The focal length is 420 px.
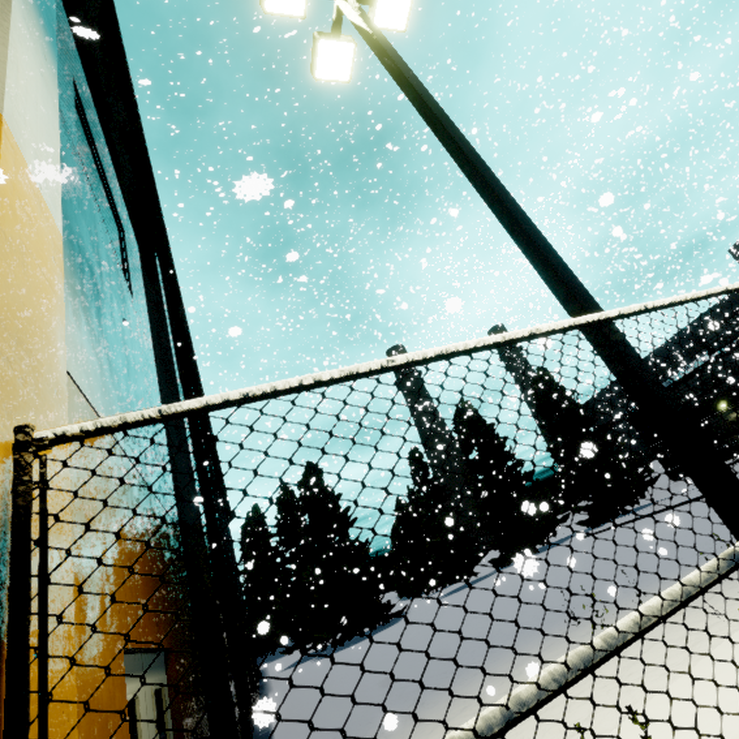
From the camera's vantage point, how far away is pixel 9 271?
2.10 m

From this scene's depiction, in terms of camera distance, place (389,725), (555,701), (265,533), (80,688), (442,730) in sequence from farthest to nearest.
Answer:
(265,533) → (442,730) → (555,701) → (389,725) → (80,688)

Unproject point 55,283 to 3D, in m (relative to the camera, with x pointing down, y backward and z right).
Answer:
(-0.57, -2.79, -2.03)

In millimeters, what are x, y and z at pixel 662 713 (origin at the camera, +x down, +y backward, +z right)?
(3237, -3941, 2779)

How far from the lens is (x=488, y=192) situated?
163 inches

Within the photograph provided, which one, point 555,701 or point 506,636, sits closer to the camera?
point 555,701

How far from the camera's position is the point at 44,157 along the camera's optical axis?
3153mm

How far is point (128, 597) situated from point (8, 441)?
13.6 ft

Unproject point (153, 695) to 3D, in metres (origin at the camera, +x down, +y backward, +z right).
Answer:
(4.21, -5.71, -2.78)

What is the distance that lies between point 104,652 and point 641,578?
11123mm

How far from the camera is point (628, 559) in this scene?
12967 mm

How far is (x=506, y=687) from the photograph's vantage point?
7.10 metres

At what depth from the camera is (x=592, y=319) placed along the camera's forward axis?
293 cm

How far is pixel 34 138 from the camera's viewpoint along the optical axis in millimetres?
2980

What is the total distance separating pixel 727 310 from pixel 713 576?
76.6 m

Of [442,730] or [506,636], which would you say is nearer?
[442,730]

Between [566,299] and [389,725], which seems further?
[389,725]

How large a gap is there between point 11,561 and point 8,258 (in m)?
1.44

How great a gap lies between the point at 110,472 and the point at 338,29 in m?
7.48

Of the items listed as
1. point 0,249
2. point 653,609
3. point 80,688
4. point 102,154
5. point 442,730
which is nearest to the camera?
point 653,609

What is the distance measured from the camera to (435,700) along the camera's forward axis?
26.9 feet

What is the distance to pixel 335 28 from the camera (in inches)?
262

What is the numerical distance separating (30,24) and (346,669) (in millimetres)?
21359
